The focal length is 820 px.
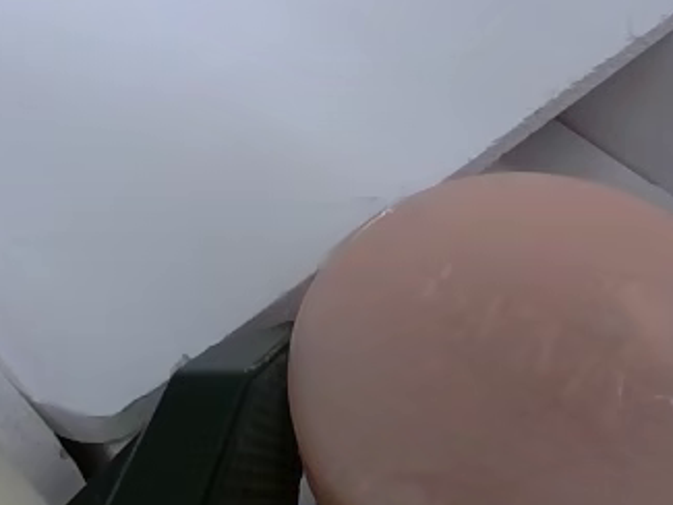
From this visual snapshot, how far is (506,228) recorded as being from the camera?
97 millimetres

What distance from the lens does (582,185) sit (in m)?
0.103

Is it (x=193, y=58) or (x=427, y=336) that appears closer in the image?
(x=427, y=336)

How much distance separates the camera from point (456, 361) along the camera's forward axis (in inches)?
3.37

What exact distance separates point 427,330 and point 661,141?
0.111 meters

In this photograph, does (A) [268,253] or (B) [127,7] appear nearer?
(A) [268,253]

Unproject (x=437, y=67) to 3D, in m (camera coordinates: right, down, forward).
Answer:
(0.017, -0.032, 0.139)

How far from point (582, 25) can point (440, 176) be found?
0.170 ft

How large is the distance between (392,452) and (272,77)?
0.248 ft

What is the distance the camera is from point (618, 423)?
3.12 inches

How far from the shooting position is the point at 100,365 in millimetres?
96

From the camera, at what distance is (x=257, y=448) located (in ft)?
0.279

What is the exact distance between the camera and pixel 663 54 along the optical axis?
0.163 metres

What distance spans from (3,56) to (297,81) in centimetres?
4.7

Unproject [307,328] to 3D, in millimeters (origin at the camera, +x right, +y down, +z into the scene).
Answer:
(-3, 9, 95)

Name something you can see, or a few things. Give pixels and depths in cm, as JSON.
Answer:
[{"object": "pink makeup sponge", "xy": [537, 388], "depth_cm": 8.2}]

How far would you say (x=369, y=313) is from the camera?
9.2 centimetres

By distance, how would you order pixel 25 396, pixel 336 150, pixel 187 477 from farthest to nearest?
pixel 336 150
pixel 25 396
pixel 187 477
